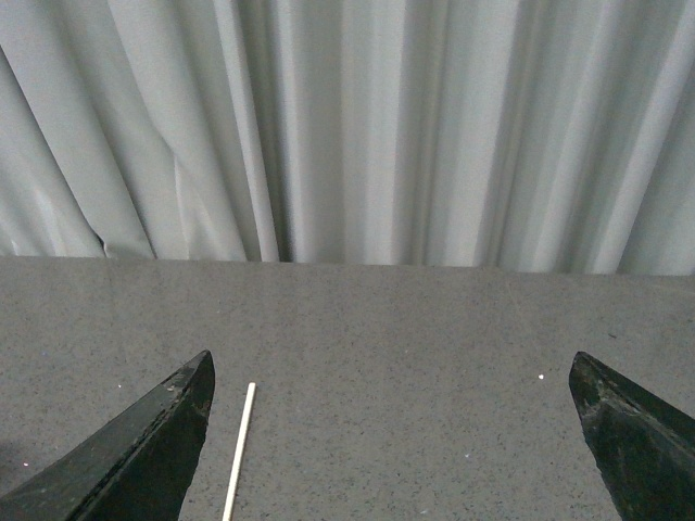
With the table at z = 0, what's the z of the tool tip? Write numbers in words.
twenty-eight centimetres
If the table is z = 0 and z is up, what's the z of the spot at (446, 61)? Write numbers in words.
thirty centimetres
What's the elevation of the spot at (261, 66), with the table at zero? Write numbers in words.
twenty-nine centimetres
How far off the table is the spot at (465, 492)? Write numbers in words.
zero centimetres
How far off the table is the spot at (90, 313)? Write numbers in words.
zero centimetres
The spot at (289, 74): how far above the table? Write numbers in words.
twenty-nine centimetres
